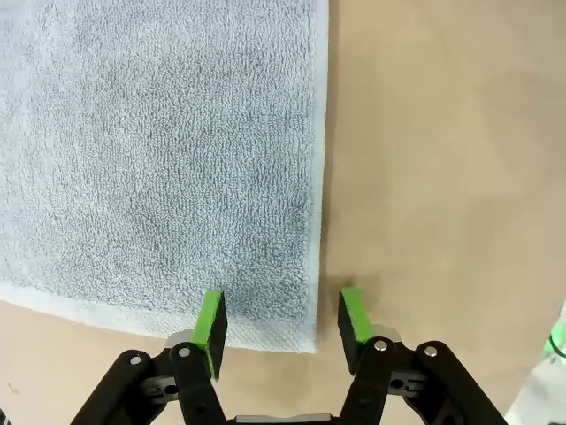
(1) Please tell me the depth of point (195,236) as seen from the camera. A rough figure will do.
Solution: Roughly 6 inches from the viewpoint.
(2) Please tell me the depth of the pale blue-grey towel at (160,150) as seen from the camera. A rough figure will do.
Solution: Roughly 5 inches from the viewpoint.
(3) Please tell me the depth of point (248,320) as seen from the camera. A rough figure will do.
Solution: Roughly 6 inches from the viewpoint.
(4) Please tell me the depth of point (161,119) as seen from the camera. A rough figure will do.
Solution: Roughly 5 inches from the viewpoint.
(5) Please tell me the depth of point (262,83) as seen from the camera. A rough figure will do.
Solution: Roughly 5 inches from the viewpoint.
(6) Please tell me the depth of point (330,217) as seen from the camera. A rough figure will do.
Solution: Roughly 6 inches from the viewpoint.
